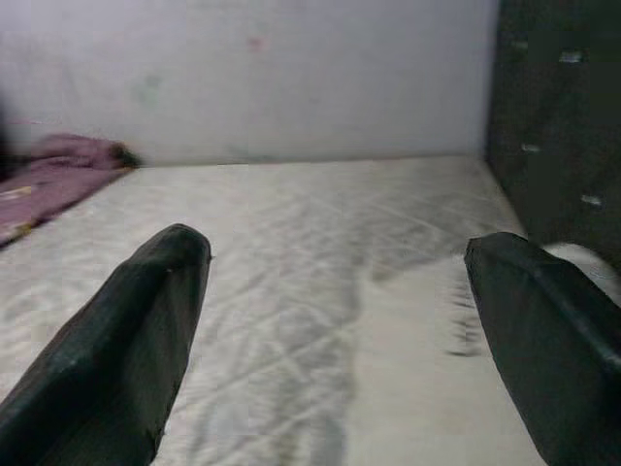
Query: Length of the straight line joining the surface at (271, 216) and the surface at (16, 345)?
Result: about 0.581 m
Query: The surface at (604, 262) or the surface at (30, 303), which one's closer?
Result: the surface at (604, 262)
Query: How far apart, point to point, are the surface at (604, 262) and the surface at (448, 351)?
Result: about 0.276 m
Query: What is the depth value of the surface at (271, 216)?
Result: about 1.027 m
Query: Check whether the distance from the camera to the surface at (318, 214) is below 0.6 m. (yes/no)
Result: no
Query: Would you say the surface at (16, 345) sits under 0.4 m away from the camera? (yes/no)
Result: no
